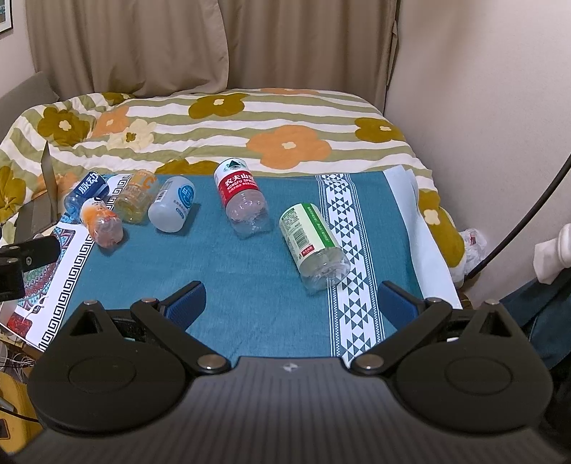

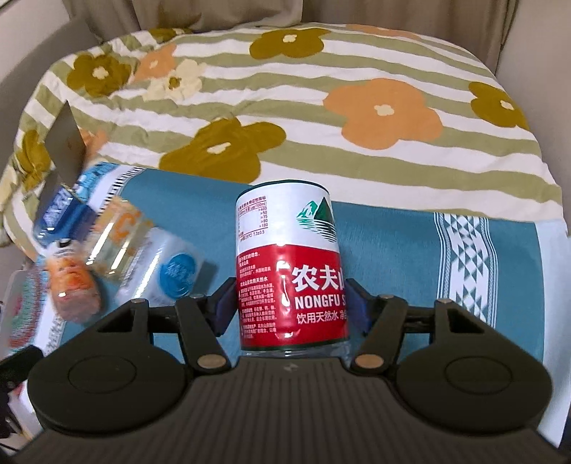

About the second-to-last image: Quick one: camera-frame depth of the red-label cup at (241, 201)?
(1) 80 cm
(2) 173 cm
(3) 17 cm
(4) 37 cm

4

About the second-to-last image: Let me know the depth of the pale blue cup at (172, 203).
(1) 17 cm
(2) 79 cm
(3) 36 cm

3

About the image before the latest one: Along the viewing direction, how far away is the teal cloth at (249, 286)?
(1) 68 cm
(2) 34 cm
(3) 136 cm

2

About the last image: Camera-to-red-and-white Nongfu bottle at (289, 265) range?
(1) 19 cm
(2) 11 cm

2

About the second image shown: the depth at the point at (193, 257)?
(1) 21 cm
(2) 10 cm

1

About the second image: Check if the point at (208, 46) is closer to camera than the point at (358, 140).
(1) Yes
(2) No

2

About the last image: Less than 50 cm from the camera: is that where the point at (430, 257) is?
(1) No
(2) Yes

2

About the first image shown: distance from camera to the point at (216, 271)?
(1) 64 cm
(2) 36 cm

2

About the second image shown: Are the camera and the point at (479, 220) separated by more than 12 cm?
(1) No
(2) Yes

2

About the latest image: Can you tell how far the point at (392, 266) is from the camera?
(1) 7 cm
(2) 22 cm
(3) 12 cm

2

